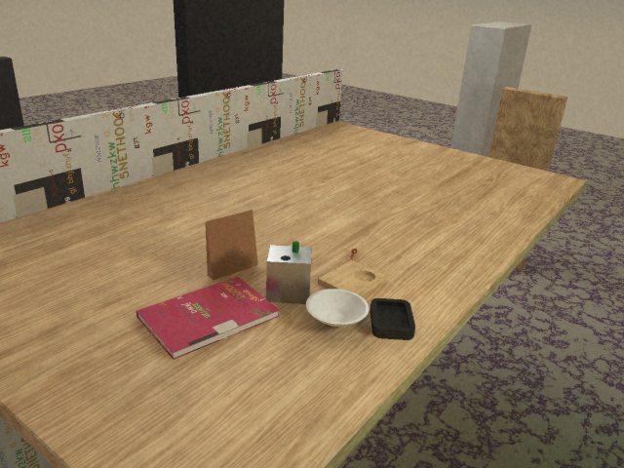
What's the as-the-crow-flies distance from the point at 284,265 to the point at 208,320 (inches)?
5.5 inches

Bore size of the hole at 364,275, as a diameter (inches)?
1.4 inches

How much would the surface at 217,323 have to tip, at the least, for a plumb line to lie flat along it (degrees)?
90°

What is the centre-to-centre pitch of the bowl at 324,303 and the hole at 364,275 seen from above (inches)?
5.0 inches

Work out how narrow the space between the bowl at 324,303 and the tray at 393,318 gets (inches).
0.4 inches

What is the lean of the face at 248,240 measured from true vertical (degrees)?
10°

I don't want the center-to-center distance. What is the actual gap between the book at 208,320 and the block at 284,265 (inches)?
0.2 inches

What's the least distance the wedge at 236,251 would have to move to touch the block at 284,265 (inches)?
2.5 inches

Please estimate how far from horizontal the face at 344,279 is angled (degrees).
0°

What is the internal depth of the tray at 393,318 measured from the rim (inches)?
0.3 inches

